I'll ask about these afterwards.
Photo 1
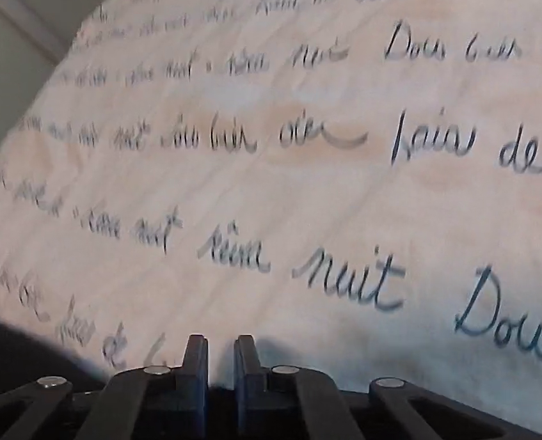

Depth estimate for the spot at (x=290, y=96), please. ~10.3 inches
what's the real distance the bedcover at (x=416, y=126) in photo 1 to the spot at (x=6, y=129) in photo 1 ~33.7 inches
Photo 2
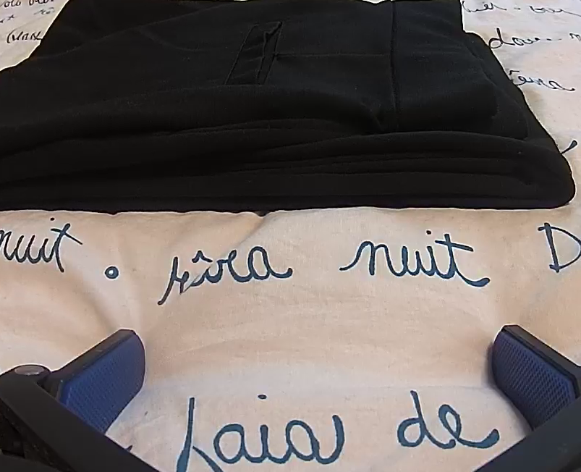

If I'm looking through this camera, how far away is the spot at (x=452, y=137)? ~7.2 inches
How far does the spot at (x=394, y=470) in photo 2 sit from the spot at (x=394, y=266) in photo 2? ~2.5 inches
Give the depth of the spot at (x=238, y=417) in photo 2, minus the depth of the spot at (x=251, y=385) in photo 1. 1.0 inches
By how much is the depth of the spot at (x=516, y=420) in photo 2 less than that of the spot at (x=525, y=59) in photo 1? 3.0 inches
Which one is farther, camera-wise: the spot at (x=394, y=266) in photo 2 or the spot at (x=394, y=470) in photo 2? The spot at (x=394, y=266) in photo 2
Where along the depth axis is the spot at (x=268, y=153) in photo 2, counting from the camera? ~7.3 inches
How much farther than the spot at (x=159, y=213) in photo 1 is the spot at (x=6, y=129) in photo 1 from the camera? ~21.9 inches
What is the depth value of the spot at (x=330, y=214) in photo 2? ~6.9 inches
